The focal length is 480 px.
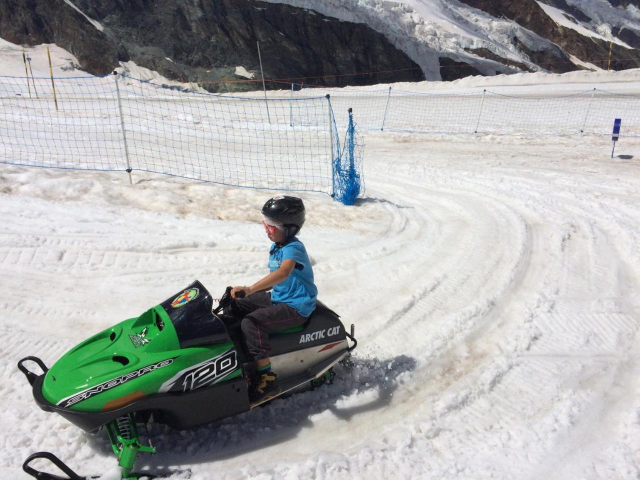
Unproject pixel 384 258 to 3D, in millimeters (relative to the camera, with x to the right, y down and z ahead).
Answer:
(861, 243, 6422)

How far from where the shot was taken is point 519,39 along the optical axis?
4594 centimetres

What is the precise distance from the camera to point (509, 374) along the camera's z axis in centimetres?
406

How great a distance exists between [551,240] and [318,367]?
190 inches

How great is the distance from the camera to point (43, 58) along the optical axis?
31.7 meters

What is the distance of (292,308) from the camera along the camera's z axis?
11.8 feet

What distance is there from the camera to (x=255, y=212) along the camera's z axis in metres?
7.61

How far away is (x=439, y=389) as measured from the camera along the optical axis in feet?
12.9

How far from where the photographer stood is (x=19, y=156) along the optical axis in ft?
32.8

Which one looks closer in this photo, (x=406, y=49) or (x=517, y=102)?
(x=517, y=102)

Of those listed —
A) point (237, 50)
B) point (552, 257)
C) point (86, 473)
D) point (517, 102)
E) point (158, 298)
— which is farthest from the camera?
point (237, 50)

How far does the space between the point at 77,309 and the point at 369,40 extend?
38514mm

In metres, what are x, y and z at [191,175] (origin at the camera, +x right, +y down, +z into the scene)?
(-2.60, -1.31, 9.78)

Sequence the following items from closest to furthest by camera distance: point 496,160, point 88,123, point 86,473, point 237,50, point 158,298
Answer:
1. point 86,473
2. point 158,298
3. point 496,160
4. point 88,123
5. point 237,50

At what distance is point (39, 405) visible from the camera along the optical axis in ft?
9.75

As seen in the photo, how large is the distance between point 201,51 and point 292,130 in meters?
22.6

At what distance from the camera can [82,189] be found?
24.6 feet

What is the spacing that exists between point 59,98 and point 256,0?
2027cm

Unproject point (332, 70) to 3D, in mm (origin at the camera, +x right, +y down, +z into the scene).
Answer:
(1000, -13279, 37906)

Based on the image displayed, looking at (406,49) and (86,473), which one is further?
(406,49)

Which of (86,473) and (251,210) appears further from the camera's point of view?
(251,210)

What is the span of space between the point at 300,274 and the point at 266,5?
37.9 metres

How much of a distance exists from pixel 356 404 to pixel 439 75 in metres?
40.4
